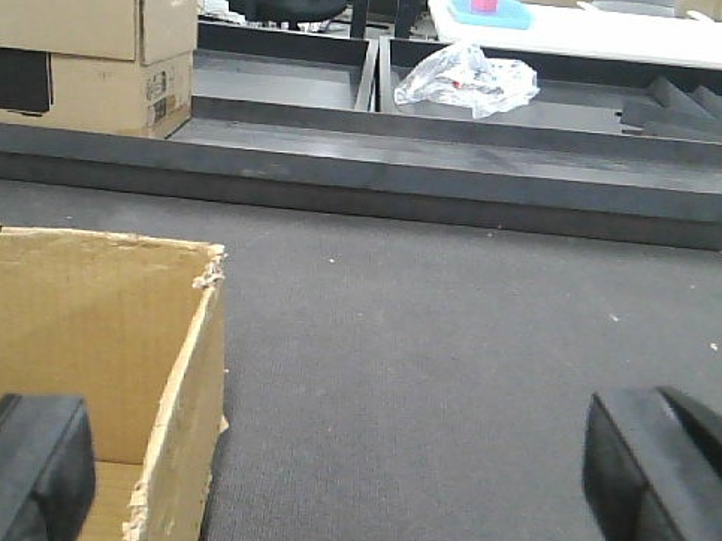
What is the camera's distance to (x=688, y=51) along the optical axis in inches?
79.09

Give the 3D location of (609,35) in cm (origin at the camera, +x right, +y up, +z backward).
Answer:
(70.9, 67.6, -212.7)

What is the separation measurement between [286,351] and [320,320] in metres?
0.06

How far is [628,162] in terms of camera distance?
114.0cm

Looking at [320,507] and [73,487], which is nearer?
[73,487]

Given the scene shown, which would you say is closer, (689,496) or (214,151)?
(689,496)

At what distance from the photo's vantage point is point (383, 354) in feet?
2.26

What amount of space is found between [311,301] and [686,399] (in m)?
0.66

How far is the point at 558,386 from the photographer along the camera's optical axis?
677mm

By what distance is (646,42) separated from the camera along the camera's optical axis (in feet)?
6.77

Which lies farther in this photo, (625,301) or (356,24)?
(356,24)

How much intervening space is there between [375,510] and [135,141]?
0.56 m

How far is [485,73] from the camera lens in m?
1.61

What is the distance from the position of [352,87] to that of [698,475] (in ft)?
5.07

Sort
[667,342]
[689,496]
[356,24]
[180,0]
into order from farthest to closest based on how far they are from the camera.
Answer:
[356,24]
[180,0]
[667,342]
[689,496]

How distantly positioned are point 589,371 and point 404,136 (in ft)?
1.84

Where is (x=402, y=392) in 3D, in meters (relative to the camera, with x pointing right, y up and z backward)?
(0.036, -0.106, -0.647)

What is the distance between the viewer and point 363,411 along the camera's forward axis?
622 mm

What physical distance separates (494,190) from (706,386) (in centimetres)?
32.5

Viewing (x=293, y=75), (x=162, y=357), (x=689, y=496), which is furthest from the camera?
(x=293, y=75)

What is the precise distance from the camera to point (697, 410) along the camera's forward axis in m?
0.10

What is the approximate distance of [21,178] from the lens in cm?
91.4

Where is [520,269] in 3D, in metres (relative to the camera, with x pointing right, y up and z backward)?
(0.182, 0.001, -0.851)
